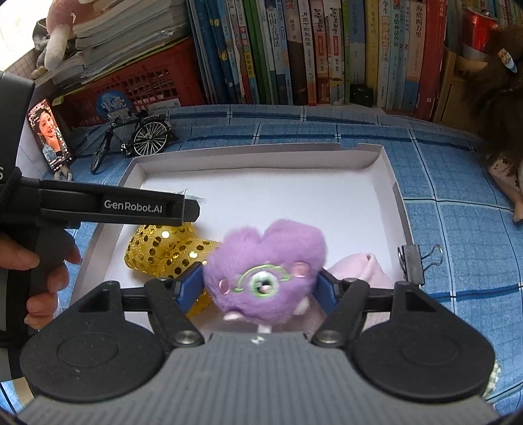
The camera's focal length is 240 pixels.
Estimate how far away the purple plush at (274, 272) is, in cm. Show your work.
True span ~ 5.5 cm
Endpoints: (207, 263), (315, 278)
Span in pixels = sqrt((315 - 207)**2 + (278 - 263)**2) = 109 px
Distance = focal length * true span / span in pixels = 240 * 5.5 / 109 = 12.1 cm
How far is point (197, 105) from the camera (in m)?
0.35
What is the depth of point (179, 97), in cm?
34.1
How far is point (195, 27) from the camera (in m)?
0.26
